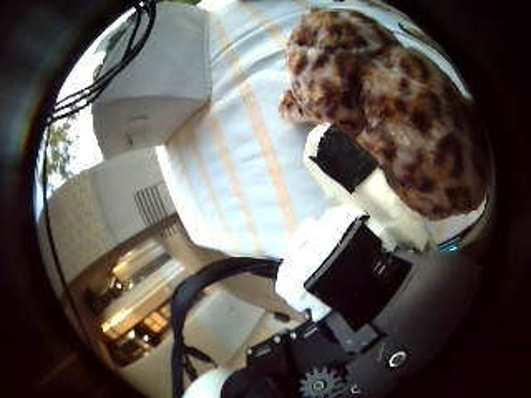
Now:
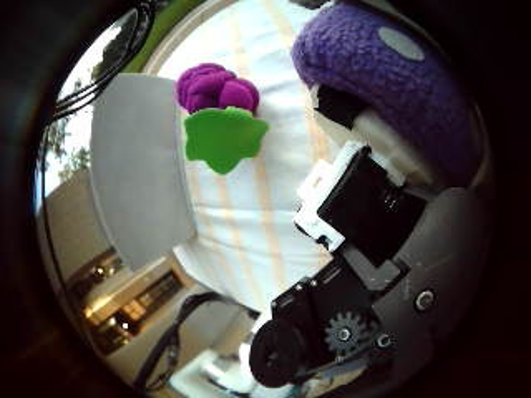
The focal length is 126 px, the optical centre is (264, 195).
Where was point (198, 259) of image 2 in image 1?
[206, 177]
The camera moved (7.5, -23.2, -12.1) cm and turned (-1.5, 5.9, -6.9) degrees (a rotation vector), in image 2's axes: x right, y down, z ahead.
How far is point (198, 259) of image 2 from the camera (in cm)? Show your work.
Match in image 1: (206, 177)
Lens distortion: too large to triangulate
Depth by eye ≈ 31.2 cm
